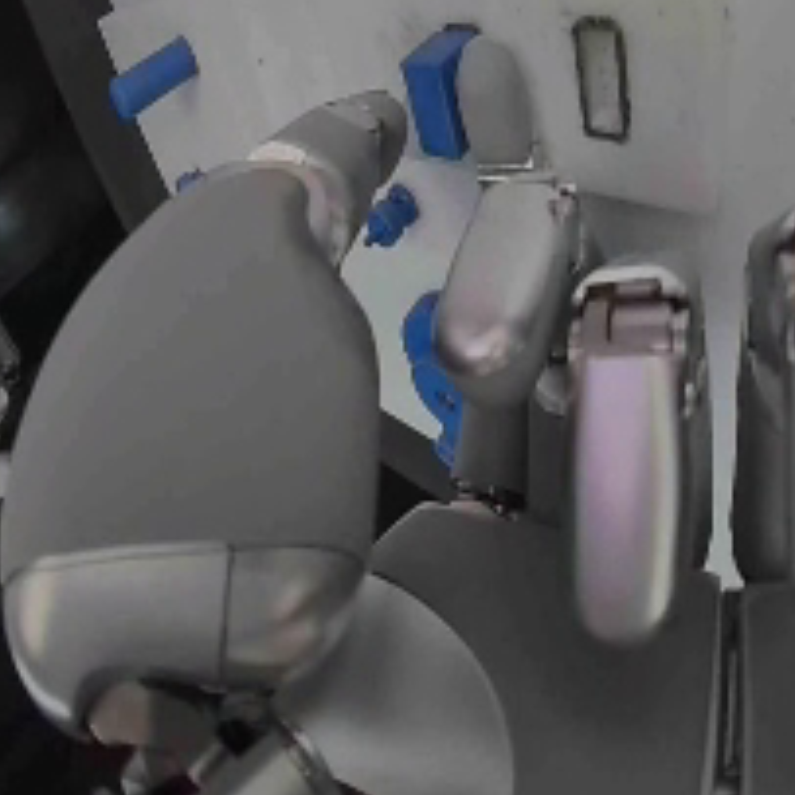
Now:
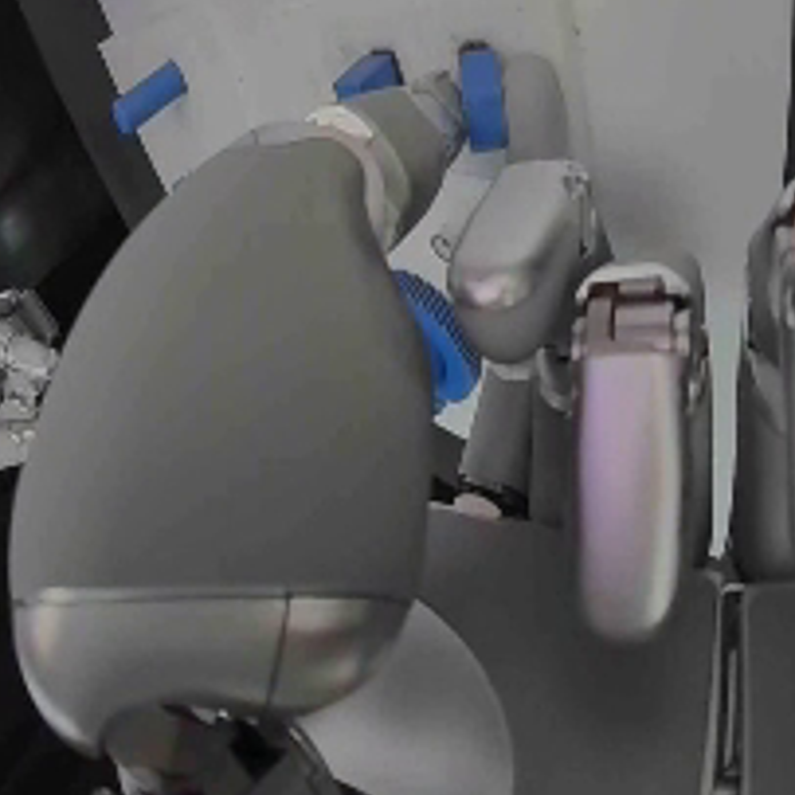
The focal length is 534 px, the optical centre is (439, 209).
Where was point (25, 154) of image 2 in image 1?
[18, 139]
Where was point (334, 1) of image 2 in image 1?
out of view
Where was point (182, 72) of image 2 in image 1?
[193, 51]
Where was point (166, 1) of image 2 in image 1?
out of view
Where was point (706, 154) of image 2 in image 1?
out of view
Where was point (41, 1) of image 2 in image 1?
out of view
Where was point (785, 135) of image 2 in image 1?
out of view
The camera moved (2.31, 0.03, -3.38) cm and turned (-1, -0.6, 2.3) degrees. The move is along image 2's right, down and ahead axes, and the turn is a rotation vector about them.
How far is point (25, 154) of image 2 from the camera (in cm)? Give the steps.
Match in image 1: (18, 139)
Lens distortion: too large to triangulate
Estimated depth ≈ 86.2 cm
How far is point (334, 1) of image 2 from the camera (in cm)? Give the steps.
Match in image 1: out of view, so can't triangulate
Estimated depth ≈ 16.3 cm
